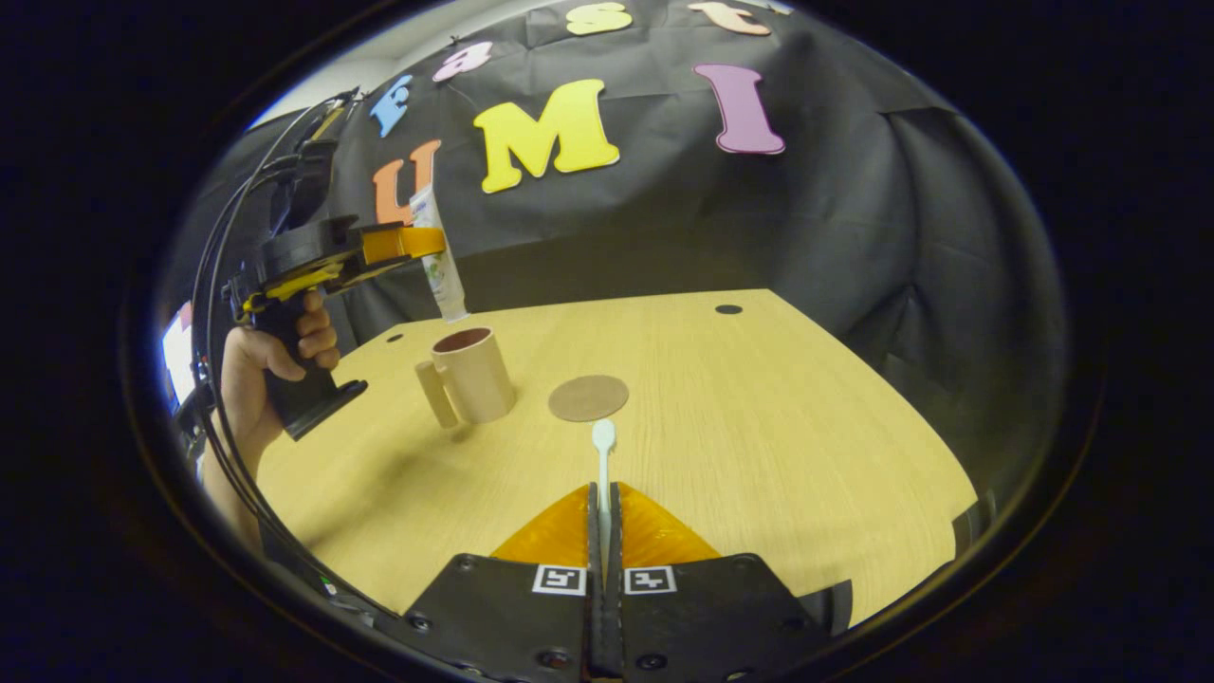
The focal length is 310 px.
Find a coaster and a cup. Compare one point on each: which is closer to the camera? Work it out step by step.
Coaster: at (588, 396), depth ≈ 32.3 cm
Cup: at (466, 380), depth ≈ 27.3 cm
Compare the depths: 27.3 < 32.3
Closer to the camera: cup
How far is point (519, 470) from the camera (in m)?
0.225
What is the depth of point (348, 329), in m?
0.934
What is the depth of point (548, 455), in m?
0.240
